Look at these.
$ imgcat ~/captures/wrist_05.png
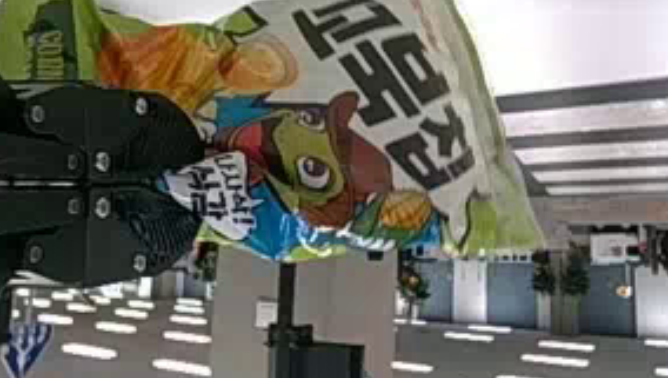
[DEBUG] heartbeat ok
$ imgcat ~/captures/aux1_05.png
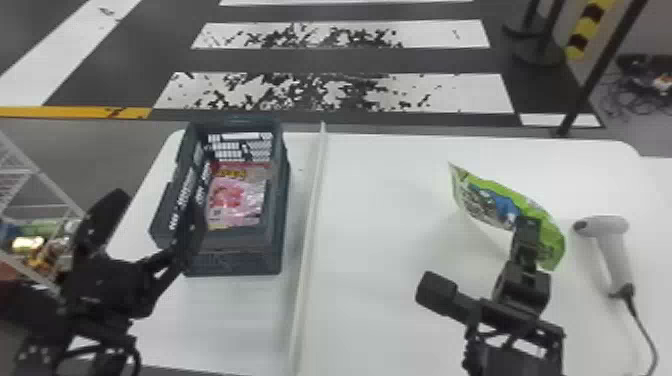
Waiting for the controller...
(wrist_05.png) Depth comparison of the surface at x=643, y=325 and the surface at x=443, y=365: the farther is the surface at x=643, y=325.
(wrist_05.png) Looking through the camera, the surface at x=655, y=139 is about 3.3 meters away.
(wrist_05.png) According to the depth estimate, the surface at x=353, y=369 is 1.6 meters from the camera.
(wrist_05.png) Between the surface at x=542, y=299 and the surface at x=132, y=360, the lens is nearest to the surface at x=132, y=360.
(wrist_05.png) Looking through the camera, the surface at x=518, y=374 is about 8.2 meters away.
